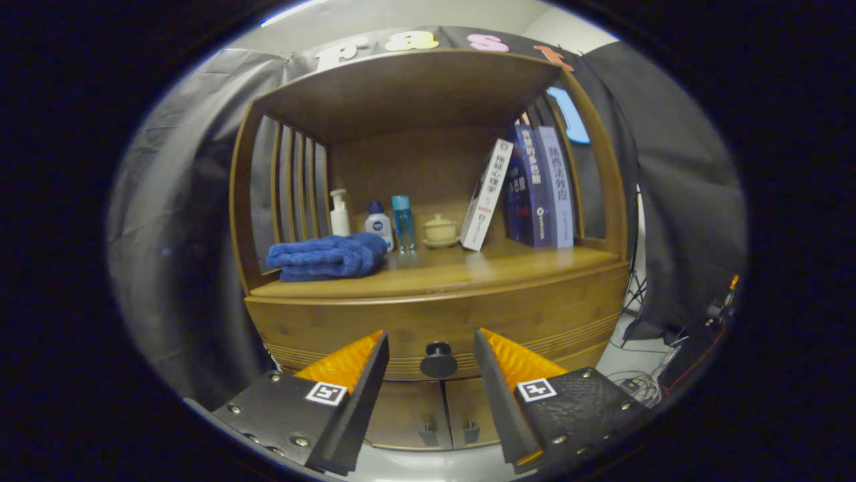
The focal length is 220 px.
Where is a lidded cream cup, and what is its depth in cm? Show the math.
Pixel: (441, 229)
Edges: (424, 230), (457, 230)
Size in the image = 457 - 424 = 33 px
True size ~ 7.2 cm
Distance = focal length * true size / size in the image = 220 * 7.2 / 33 = 48.0 cm
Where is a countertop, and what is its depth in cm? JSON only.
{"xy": [467, 268], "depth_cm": 28.5}
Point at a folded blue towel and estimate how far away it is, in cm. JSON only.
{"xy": [328, 256], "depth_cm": 27.5}
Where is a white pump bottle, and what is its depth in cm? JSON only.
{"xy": [340, 213], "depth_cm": 48.5}
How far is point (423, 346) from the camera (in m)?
0.222
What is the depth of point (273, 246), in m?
0.285
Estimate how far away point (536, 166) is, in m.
0.331
